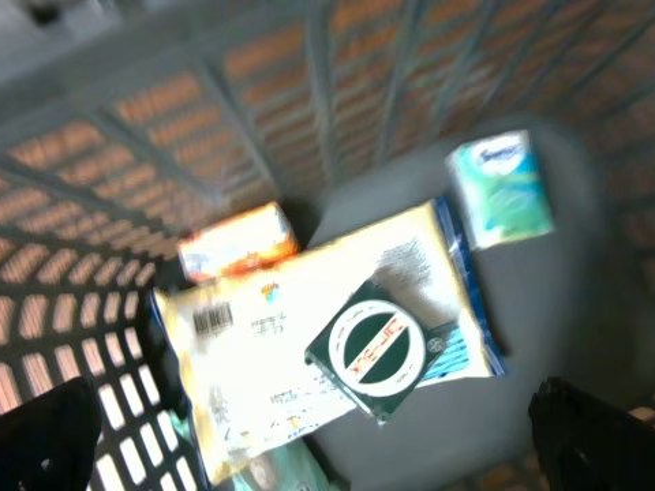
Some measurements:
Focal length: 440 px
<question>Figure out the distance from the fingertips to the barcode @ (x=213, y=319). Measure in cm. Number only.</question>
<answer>20.7</answer>
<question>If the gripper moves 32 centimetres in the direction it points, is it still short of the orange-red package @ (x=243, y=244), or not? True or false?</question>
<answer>False.</answer>
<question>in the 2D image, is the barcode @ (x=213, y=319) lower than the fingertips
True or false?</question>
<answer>False.</answer>
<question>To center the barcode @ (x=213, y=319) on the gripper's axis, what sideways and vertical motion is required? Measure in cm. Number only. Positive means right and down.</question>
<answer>[-6.4, 9.9]</answer>
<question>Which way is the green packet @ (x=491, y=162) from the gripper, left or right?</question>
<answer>right</answer>
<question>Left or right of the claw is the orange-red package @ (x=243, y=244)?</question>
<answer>left</answer>
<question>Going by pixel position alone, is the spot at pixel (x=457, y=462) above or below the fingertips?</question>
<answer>Below.</answer>
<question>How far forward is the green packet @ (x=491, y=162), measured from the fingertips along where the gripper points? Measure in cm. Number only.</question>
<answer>23.3</answer>
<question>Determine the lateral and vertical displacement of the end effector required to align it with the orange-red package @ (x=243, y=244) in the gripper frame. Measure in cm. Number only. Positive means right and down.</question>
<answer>[-4.3, 5.2]</answer>
